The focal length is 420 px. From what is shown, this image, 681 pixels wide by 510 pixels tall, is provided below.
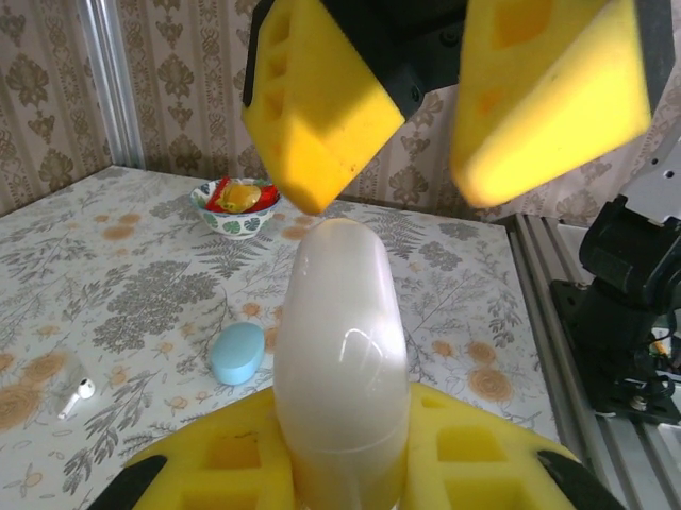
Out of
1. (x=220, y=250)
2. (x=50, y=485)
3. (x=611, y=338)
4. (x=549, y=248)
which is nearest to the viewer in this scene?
(x=50, y=485)

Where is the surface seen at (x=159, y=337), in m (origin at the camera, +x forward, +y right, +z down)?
(0.398, -0.178, 0.079)

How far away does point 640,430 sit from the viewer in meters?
0.35

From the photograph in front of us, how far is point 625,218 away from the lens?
13.89 inches

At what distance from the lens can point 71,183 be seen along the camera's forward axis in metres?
0.70

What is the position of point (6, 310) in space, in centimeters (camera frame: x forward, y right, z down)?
(41.4, -34.1, 5.6)

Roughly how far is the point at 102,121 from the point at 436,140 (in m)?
0.59

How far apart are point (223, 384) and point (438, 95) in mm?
516

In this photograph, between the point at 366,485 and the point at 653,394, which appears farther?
the point at 653,394

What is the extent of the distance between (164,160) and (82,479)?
0.65m

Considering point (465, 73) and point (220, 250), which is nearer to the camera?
point (465, 73)

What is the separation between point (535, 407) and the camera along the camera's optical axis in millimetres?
358

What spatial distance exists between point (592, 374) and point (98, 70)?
84.4cm

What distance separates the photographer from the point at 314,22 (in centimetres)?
11.6

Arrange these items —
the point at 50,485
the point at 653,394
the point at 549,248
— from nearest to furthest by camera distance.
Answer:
the point at 50,485
the point at 653,394
the point at 549,248

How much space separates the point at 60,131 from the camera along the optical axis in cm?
66.0

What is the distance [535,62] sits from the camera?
0.07m

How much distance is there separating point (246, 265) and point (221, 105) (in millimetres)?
355

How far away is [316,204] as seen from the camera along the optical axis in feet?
0.38

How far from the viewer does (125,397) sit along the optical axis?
33.7cm

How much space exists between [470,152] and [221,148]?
29.71 inches

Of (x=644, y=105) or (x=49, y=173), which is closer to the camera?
(x=644, y=105)

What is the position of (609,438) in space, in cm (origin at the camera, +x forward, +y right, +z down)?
(33.8, 21.9, 15.1)
